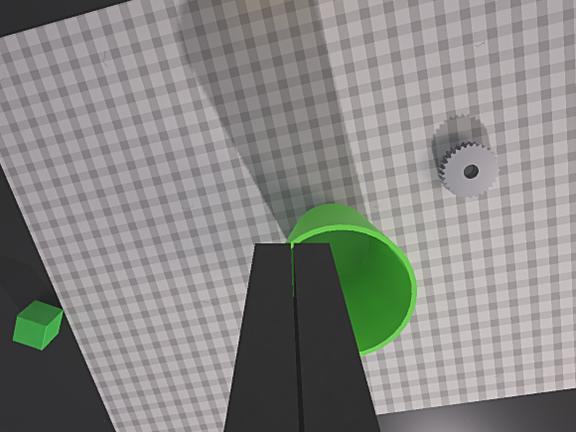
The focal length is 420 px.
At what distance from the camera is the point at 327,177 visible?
0.308 m

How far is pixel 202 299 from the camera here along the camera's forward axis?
34.6cm

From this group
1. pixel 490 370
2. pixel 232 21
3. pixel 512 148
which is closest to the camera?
pixel 232 21

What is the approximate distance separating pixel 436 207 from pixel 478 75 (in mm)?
93

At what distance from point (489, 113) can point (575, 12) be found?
0.250ft

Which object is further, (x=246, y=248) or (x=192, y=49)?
(x=246, y=248)

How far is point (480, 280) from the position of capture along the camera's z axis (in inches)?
13.01

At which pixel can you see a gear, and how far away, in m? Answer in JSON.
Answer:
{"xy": [476, 177], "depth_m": 0.294}

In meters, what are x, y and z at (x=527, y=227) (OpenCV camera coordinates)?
(0.176, 0.009, 0.315)

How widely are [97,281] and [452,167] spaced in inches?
11.33

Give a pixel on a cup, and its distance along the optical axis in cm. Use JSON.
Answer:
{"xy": [363, 272], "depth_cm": 31.5}

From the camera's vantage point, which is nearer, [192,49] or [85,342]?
[192,49]

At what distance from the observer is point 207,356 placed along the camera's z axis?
1.192 ft

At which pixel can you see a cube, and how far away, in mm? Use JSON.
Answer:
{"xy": [38, 325], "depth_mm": 332}

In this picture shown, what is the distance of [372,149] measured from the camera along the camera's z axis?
0.301 meters

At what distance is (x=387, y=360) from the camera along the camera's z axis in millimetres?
357

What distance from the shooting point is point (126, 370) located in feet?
1.220

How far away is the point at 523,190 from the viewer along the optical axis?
30.6 centimetres

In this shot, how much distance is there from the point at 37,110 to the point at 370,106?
240 mm

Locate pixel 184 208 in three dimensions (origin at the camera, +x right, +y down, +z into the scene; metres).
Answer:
(-0.079, -0.006, 0.320)
